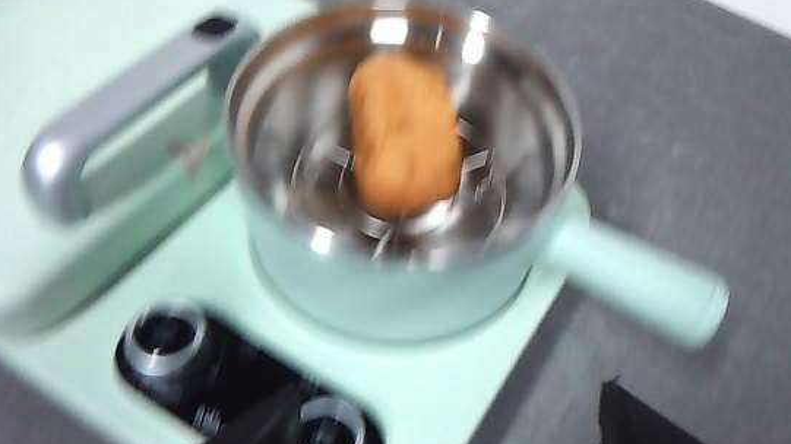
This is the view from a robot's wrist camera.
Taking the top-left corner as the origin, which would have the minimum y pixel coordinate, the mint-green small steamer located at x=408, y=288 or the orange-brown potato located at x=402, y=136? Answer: the orange-brown potato
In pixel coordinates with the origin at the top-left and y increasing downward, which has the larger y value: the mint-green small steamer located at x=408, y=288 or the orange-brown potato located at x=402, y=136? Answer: the mint-green small steamer
